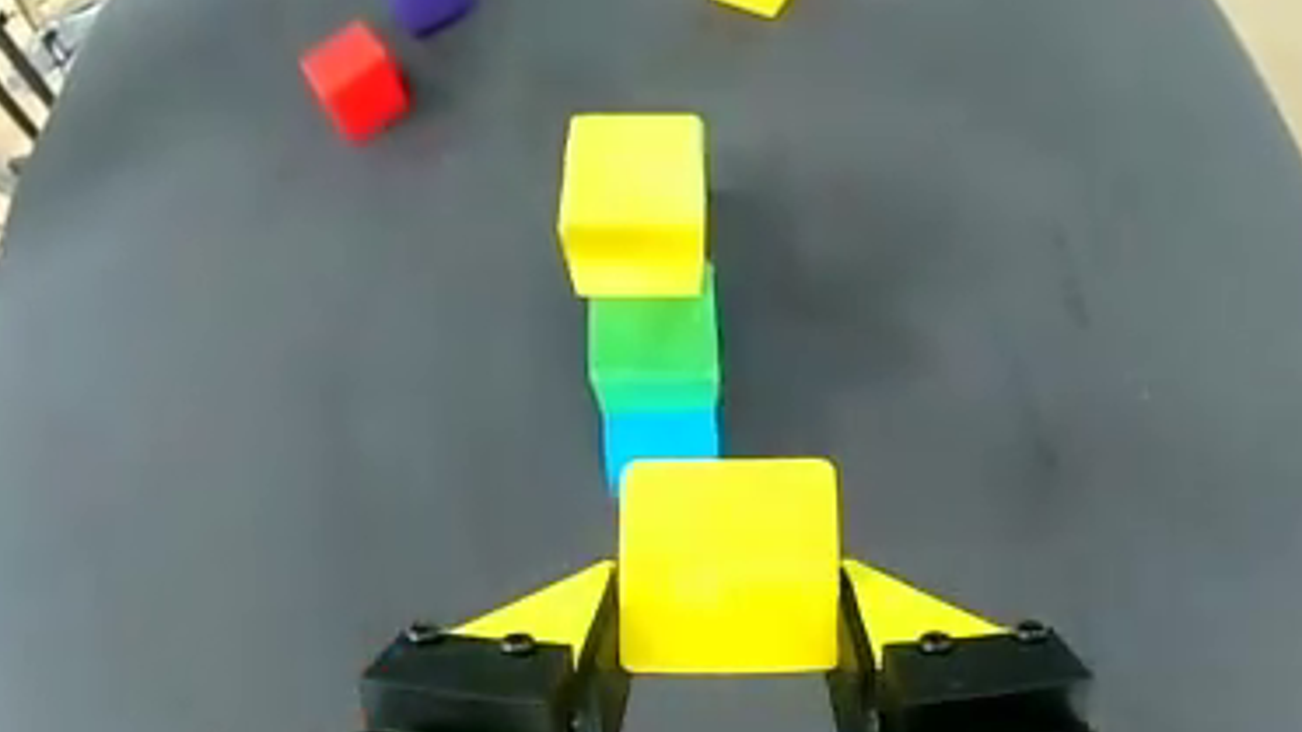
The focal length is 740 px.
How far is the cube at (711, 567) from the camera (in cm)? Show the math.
Actual size ≈ 3.2 cm
Endpoints: (617, 567), (841, 567)
Size in the image = 841 − 617 = 224 px
Distance from the camera = focal length × actual size ÷ size in the image = 740 × 3.2 ÷ 224 = 10.6 cm
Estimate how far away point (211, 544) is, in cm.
18.9
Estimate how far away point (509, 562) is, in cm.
20.1
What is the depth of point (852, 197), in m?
0.27
